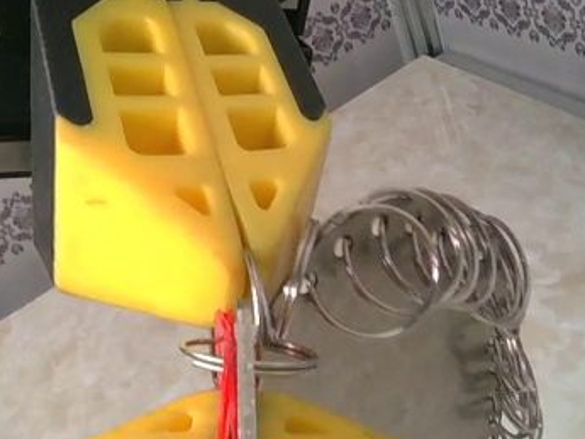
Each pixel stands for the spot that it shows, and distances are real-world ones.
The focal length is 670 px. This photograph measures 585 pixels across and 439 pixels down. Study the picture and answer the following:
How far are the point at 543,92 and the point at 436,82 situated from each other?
121 millimetres

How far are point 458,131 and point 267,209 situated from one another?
634 millimetres

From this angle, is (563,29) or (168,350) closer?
(168,350)

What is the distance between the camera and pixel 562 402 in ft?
1.513

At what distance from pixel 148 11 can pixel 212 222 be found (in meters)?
0.051

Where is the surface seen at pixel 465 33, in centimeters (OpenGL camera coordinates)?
(20.9, 22.7, -81.5)

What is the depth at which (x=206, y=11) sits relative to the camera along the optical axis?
0.433 ft

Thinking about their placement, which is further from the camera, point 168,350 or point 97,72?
point 168,350

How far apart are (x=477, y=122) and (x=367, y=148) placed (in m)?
0.118

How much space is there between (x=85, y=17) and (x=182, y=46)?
0.019 meters

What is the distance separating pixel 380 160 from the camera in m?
0.722

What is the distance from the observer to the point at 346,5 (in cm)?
82.2

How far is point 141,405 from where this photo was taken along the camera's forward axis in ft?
1.901

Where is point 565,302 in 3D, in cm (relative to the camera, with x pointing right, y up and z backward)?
(20.2, -6.1, -51.6)

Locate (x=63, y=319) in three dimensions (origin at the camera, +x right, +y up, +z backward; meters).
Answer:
(-0.245, -0.107, -0.704)

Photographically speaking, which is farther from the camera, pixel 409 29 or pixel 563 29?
pixel 409 29

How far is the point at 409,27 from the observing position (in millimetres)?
863

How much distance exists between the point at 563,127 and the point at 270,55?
0.593m

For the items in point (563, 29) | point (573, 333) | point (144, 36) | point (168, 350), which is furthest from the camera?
point (563, 29)

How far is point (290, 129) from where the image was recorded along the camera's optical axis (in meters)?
0.119

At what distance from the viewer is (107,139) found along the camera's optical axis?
10.3 cm

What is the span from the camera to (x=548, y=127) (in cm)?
66.5

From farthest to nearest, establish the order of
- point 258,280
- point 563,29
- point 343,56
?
1. point 343,56
2. point 563,29
3. point 258,280
